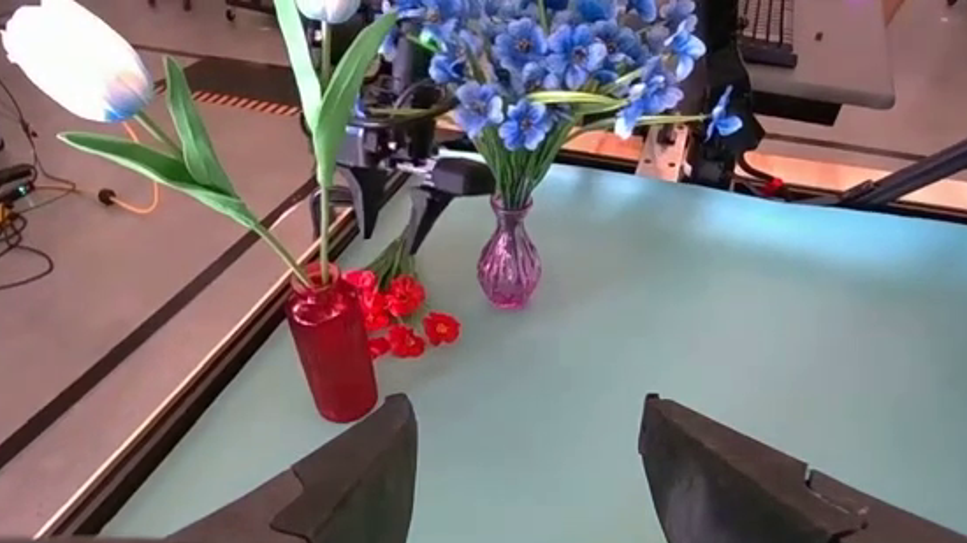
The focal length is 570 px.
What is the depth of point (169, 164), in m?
0.27
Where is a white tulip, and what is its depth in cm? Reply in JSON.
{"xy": [79, 62], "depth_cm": 21.1}
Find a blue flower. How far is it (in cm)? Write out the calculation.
Pixel: (524, 129)
Endpoints: (516, 148), (536, 103)
Apparent span = √((536 − 516)² + (148 − 103)²) = 49 px
Real span ≈ 2.9 cm
Depth = focal length × real span ÷ apparent span = 570 × 2.9 ÷ 49 = 33.7 cm
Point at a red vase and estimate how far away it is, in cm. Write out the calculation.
Pixel: (322, 308)
Endpoints: (298, 352), (366, 333)
Apparent span = √((366 − 298)² + (352 − 333)²) = 71 px
Real span ≈ 5.0 cm
Depth = focal length × real span ÷ apparent span = 570 × 5.0 ÷ 71 = 40.1 cm
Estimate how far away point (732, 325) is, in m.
0.53
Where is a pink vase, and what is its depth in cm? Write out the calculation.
Pixel: (508, 266)
Endpoints: (482, 253), (537, 253)
Apparent span = 537 − 482 = 55 px
Real span ≈ 5.0 cm
Depth = focal length × real span ÷ apparent span = 570 × 5.0 ÷ 55 = 51.8 cm
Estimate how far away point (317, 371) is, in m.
0.42
